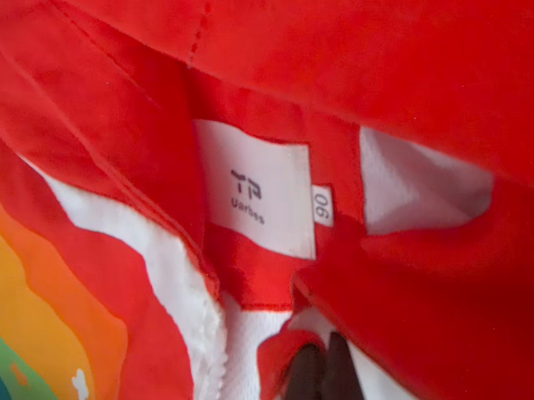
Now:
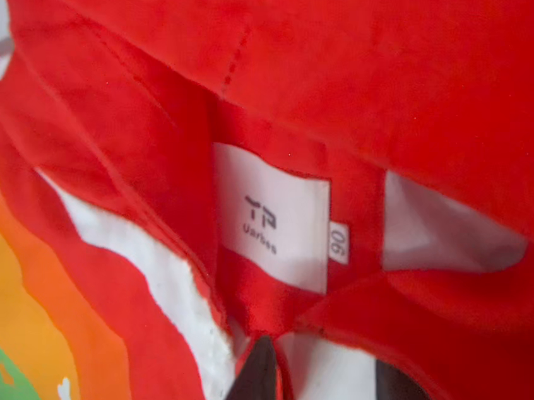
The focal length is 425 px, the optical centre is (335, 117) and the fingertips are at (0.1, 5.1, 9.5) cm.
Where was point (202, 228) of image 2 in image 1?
[189, 203]
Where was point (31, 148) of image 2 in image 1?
[16, 138]
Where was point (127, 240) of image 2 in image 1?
[120, 222]
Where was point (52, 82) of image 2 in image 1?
[27, 67]
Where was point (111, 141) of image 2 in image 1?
[88, 119]
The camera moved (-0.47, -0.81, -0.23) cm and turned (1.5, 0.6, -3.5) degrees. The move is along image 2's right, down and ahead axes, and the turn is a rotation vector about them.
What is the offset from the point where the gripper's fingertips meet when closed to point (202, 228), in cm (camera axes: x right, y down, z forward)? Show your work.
In image 1: (189, 203)
Lens distortion: small, but non-square pixels can throw off triangulation
Depth by eye ≈ 11.8 cm
Right of the camera ≈ -3.7 cm
Down from the camera ≈ 2.9 cm
Offset = (right, down, depth) - fingertips = (-3.7, 2.9, 11.8) - (0.1, 5.1, 9.5) = (-3.8, -2.2, 2.3) cm
Is that point where the fingertips would close? no
